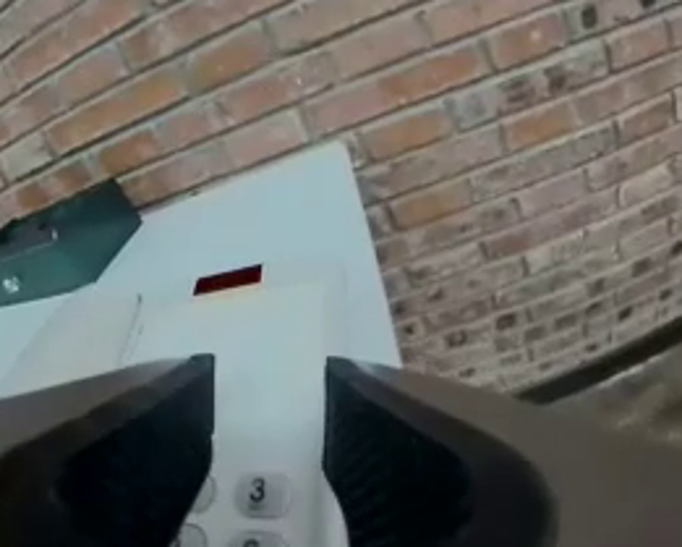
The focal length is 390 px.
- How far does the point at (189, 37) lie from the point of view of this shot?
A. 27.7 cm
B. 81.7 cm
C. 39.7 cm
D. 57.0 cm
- C.
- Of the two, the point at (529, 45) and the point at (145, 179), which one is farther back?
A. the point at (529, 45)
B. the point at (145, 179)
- B.
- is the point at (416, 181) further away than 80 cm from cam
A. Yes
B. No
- B.
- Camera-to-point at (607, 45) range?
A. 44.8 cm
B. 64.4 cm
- A.
